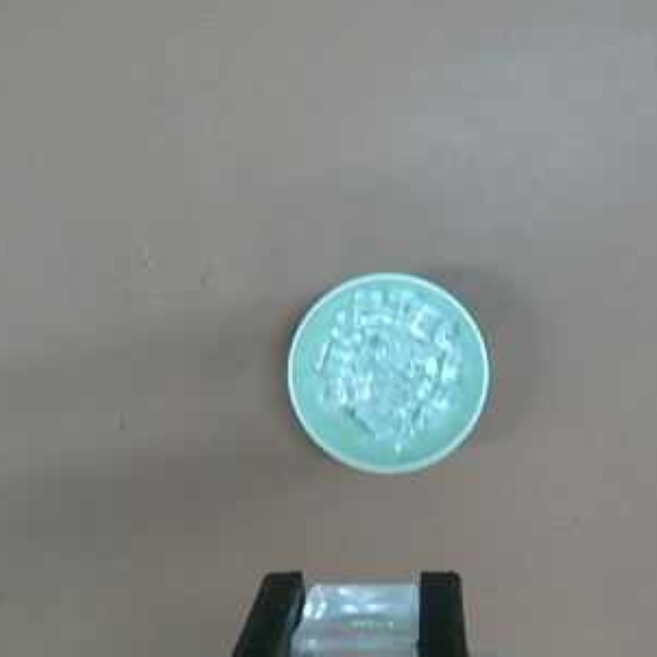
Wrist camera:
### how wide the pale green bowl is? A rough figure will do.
134 millimetres

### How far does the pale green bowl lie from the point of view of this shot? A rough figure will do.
584 millimetres

